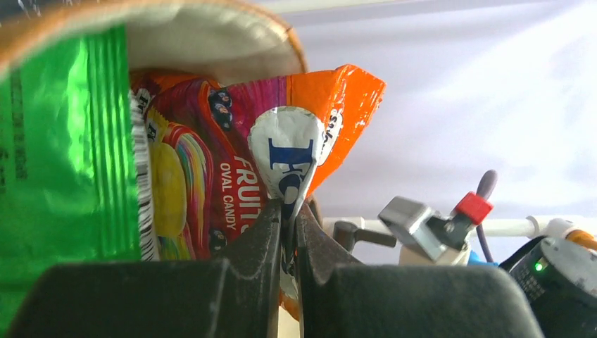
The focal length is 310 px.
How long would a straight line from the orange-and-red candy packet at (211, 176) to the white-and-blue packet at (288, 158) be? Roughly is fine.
4 centimeters
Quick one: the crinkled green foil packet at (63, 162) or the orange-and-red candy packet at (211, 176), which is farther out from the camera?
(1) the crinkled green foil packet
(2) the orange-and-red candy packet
2
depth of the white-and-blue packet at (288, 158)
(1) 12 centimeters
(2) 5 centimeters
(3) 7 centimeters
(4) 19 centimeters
1
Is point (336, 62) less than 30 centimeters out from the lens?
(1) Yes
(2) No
2
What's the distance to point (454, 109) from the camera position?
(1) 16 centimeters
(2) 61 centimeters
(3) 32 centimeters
2
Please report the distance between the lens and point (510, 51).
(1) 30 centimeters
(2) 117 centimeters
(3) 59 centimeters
3
